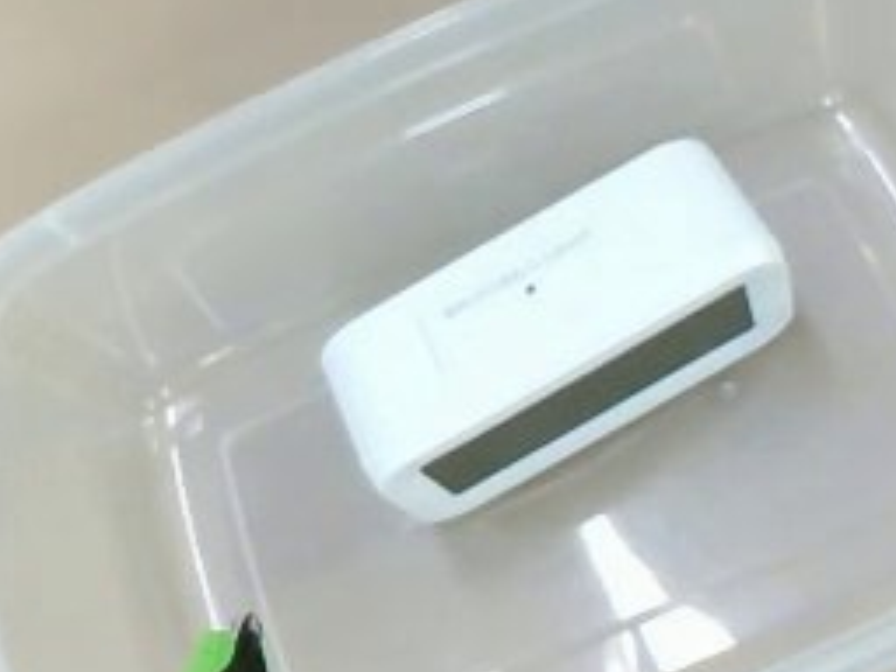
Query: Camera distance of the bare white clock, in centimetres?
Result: 35.2
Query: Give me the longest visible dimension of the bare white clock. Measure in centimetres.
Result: 13.1
